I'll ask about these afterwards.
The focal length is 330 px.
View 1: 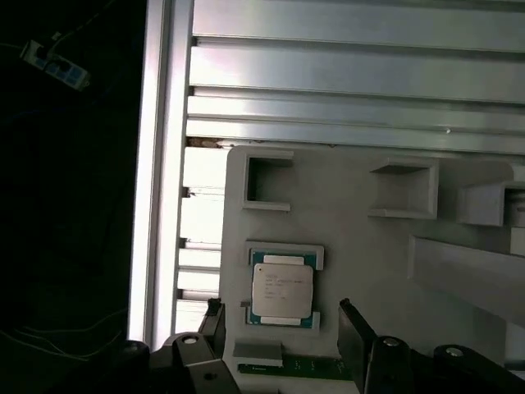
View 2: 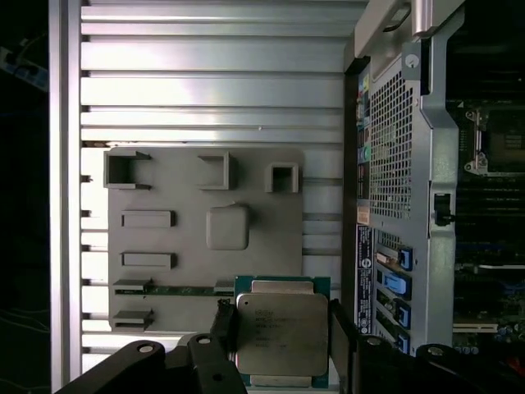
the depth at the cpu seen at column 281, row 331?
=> 15.0 cm
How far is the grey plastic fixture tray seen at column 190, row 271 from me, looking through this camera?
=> 36.5 cm
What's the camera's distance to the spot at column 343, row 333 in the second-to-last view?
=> 13.7 cm
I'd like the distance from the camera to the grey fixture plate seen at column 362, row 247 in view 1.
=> 24.5 cm
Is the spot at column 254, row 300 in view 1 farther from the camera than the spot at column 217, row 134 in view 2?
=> no
